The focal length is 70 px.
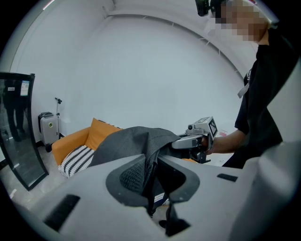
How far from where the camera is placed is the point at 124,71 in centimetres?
81.9

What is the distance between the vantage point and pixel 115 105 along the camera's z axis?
2.903ft

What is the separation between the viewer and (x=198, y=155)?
20.6cm

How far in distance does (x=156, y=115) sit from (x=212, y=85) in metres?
1.13

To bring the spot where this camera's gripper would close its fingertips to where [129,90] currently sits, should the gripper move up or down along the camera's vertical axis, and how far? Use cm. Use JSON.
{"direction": "up", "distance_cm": 44.4}

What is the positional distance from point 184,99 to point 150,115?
54.0 centimetres

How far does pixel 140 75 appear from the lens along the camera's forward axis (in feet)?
2.76

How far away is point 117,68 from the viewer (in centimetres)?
80.3

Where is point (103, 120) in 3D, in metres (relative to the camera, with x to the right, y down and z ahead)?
(-0.674, 0.005, 0.897)

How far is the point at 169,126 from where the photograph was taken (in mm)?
974

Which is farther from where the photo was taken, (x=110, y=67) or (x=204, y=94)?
(x=204, y=94)

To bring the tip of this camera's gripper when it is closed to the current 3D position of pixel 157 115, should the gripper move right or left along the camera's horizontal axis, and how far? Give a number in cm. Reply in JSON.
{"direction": "right", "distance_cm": 7.9}

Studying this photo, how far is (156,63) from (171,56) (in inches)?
10.79

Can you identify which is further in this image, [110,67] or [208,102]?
[208,102]

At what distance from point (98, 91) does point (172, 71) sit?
1081 millimetres

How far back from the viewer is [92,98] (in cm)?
83.1

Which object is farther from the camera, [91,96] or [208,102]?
[208,102]

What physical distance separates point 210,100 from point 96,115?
5.880 ft

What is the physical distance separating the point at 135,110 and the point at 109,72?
26.24 inches

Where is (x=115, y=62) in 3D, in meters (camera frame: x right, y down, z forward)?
(-0.502, -0.826, 0.780)

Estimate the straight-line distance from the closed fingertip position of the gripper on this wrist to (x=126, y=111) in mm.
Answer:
883

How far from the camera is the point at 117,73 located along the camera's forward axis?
0.81m

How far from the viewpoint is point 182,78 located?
87.9 centimetres

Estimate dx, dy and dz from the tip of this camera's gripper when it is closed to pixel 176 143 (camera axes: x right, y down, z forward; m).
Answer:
(0.059, 0.008, 0.064)

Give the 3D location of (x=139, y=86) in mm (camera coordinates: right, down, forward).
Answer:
(-148, -438, 868)
